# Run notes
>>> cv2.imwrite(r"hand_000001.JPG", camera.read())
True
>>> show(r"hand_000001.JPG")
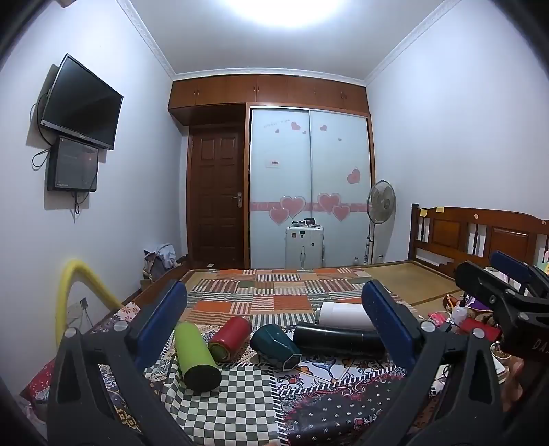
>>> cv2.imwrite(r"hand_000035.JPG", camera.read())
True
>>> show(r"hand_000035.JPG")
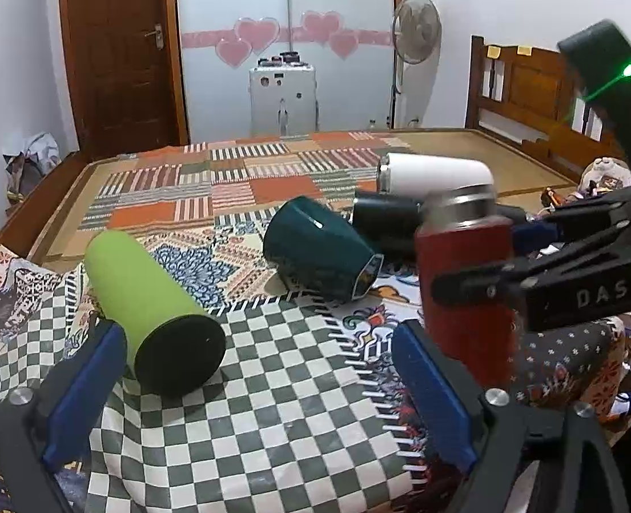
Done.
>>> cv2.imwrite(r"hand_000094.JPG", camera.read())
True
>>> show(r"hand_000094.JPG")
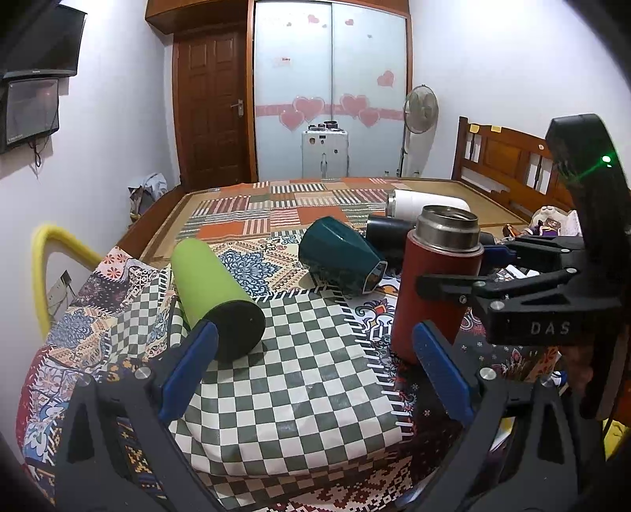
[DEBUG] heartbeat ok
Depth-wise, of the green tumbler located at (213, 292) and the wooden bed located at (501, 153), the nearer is the green tumbler.
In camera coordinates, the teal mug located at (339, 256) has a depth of 0.8 feet.
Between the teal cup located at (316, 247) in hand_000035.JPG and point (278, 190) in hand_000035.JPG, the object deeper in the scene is point (278, 190) in hand_000035.JPG.
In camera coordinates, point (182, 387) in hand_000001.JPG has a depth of 0.8 feet.
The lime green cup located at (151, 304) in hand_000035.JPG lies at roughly 0.6 feet from the camera.
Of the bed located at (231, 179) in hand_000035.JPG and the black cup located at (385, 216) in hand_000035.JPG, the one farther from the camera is the bed.
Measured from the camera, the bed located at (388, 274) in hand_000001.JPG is 4.3 feet away.
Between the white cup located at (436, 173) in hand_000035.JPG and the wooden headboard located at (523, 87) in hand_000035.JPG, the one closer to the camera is the white cup.
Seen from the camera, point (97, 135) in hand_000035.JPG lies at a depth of 7.3 feet.
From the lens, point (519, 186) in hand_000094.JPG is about 3.3 feet away.
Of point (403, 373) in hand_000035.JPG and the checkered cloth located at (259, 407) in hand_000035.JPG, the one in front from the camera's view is point (403, 373) in hand_000035.JPG.
